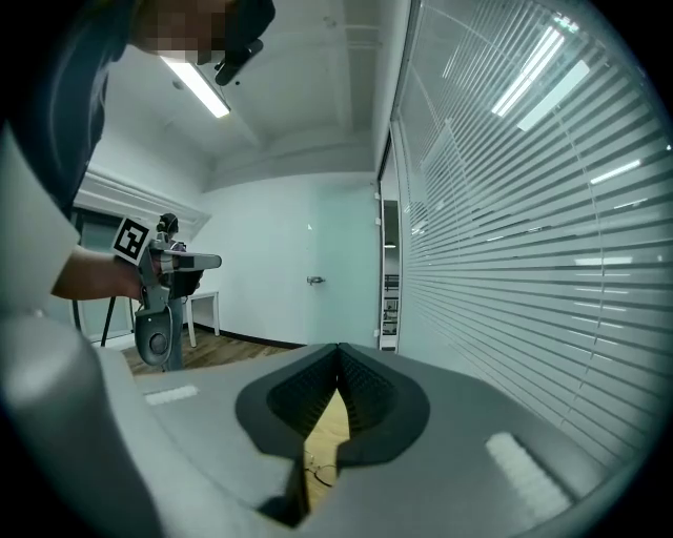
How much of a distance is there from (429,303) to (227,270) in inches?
101.65

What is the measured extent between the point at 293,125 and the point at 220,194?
1.67 m

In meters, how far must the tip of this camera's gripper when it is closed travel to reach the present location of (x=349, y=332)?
1.92

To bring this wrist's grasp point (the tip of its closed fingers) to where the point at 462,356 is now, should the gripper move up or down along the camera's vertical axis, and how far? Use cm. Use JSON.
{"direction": "down", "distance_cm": 22.9}

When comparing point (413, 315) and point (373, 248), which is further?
point (373, 248)

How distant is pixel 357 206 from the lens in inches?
74.20

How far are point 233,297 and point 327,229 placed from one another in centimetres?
172.0

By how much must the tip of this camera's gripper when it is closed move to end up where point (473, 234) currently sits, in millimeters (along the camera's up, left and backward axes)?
(148, -400, -274)

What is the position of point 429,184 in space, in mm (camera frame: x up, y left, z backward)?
(378, -410, -622)

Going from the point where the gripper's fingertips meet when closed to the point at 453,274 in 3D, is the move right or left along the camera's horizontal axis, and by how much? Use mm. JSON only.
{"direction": "right", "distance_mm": 400}

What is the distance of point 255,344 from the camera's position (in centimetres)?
202.0

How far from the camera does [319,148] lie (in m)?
2.04

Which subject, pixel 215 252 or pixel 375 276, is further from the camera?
pixel 215 252

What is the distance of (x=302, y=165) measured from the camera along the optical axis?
2057mm

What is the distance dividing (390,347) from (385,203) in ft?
6.36

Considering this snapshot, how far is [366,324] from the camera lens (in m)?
1.85

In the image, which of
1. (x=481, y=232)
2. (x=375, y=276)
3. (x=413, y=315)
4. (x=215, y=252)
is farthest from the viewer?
(x=215, y=252)

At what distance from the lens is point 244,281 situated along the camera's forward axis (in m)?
2.09

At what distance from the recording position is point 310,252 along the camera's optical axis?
76.60 inches

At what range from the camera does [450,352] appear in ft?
1.47

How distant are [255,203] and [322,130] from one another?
5.116 ft

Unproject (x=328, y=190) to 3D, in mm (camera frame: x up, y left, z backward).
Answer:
(992, 145, -1942)

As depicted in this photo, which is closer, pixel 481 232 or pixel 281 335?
pixel 481 232

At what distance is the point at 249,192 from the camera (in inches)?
83.29

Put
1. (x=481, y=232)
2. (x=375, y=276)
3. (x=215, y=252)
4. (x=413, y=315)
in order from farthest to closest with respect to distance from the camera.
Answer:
(x=215, y=252)
(x=375, y=276)
(x=413, y=315)
(x=481, y=232)

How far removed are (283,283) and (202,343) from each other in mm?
1568

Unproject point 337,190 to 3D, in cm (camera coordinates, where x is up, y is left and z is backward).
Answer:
(98.3, 3.5, -192.7)
